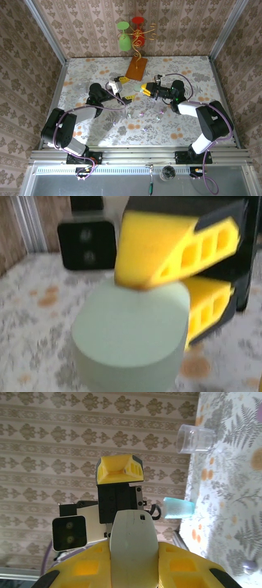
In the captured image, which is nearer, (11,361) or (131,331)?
(131,331)

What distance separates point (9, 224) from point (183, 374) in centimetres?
57.9

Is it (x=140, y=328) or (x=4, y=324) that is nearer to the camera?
(x=140, y=328)

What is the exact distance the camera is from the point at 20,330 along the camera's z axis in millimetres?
522

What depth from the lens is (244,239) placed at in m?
0.177

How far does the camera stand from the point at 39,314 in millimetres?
559

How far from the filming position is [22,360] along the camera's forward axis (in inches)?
18.04

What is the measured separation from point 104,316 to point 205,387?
11.65 inches

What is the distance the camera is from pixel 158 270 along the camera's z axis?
130mm

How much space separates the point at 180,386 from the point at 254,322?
156 millimetres

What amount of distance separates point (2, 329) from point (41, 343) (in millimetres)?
93

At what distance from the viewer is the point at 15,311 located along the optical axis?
0.579 meters

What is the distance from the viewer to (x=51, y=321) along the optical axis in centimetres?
53.7

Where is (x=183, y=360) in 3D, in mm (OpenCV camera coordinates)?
(65, 83, 421)

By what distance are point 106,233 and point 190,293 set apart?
0.077 m

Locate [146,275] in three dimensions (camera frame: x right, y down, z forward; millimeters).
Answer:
(6, -8, 131)

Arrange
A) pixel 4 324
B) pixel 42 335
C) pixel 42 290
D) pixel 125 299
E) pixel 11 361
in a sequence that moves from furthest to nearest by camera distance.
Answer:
pixel 42 290
pixel 4 324
pixel 42 335
pixel 11 361
pixel 125 299

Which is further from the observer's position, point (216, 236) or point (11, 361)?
point (11, 361)

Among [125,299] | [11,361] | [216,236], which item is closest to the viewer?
[125,299]

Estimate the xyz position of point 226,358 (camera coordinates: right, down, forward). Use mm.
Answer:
(116, 79, 416)

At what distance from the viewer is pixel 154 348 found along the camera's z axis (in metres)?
0.107

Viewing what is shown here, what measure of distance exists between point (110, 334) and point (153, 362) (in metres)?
0.018

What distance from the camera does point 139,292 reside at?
5.10 inches
